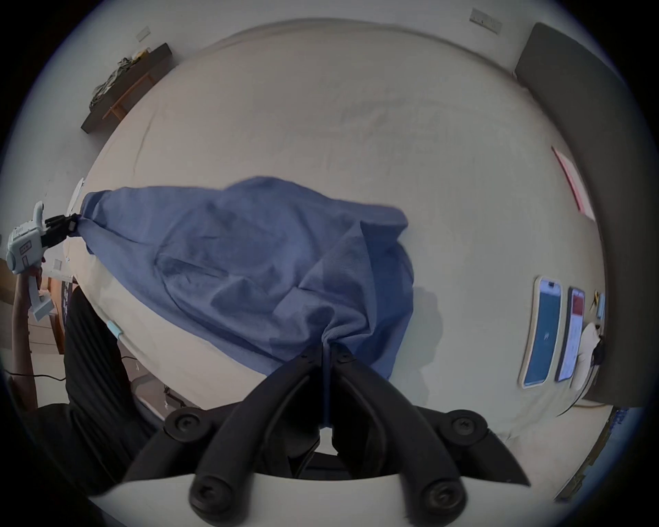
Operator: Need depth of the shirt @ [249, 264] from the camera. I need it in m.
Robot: The range from the camera to the shirt @ [249, 264] is 0.192 metres.
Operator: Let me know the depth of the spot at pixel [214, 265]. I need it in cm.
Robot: The distance from the camera to the spot at pixel [214, 265] is 19.5 centimetres.
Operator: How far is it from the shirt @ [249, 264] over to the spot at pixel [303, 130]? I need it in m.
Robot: The 3D distance between the shirt @ [249, 264] and the spot at pixel [303, 130] comes to 0.198 metres.
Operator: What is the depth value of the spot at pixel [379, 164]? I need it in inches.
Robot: The range from the camera to the spot at pixel [379, 164] is 8.3 inches.
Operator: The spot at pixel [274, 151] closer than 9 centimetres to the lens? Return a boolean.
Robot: false
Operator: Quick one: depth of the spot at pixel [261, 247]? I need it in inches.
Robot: The camera sees the spot at pixel [261, 247] at a depth of 7.7 inches.
